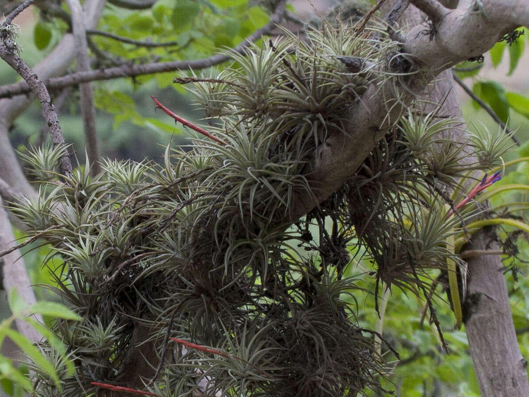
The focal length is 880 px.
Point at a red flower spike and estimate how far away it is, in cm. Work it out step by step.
Position in the image: (184, 121)
Opposite edges: (151, 99), (222, 143)
Span in the image = √((222 - 151)² + (143 - 99)²) = 84 px
True span ≈ 7.8 cm
Distance from the camera = focal length · true span / span in the image = 880 · 7.8 / 84 = 81.7 cm
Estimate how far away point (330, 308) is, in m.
0.828
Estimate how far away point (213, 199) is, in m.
0.767
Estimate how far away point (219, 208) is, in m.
0.764
